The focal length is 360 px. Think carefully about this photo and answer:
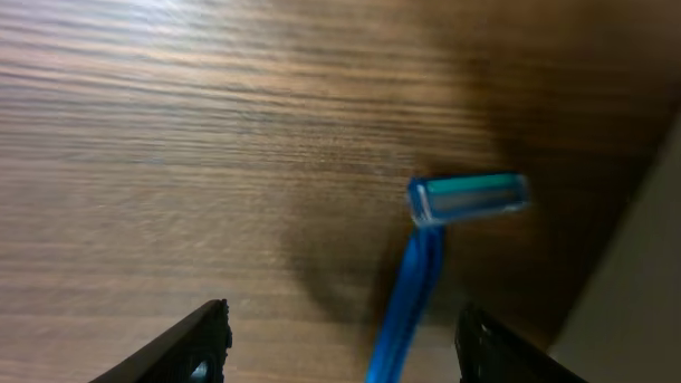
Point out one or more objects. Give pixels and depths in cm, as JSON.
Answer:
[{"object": "razor", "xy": [425, 266], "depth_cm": 12.7}]

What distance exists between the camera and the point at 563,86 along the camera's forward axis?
103 millimetres

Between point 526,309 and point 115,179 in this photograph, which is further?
point 526,309

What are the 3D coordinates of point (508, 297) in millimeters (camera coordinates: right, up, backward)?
(66, -41, -140)

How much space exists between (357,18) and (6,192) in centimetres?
12.4

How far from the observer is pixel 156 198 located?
0.119 meters

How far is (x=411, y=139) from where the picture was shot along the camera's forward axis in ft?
0.361

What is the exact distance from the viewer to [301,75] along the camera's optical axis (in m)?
0.101

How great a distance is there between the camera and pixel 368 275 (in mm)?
135

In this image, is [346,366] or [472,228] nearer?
[472,228]

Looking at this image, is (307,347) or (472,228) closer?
(472,228)

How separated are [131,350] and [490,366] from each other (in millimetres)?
146

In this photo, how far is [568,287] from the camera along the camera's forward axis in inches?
5.40

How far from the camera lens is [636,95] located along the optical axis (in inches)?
4.10

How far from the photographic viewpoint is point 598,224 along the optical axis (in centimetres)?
12.4

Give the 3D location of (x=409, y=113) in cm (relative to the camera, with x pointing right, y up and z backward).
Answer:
(2.0, 2.3, -10.7)

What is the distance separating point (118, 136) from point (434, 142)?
0.096 metres
